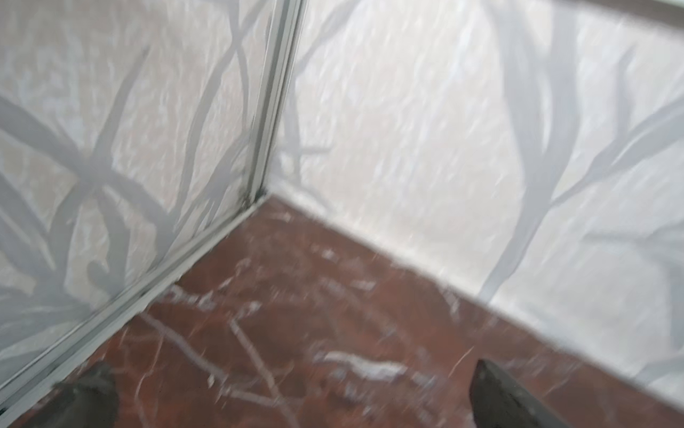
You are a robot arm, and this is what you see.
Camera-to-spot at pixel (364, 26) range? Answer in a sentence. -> In camera coordinates, the spot at pixel (364, 26) has a depth of 467 millimetres.
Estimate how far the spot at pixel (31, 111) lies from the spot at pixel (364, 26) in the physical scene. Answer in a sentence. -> The 3D distance between the spot at pixel (364, 26) and the spot at pixel (31, 111) comes to 387 millimetres.
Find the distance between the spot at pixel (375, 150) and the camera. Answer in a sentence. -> Seen from the camera, the spot at pixel (375, 150) lies at a depth of 535 millimetres.
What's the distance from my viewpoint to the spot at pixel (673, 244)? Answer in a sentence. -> Seen from the camera, the spot at pixel (673, 244) lies at a depth of 479 millimetres.
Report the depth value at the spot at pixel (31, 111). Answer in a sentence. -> From where the picture was taken, the spot at pixel (31, 111) is about 222 millimetres away.
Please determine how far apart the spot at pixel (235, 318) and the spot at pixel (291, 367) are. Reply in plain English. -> Straight-line distance, the spot at pixel (235, 318) to the spot at pixel (291, 367): 74 millimetres.
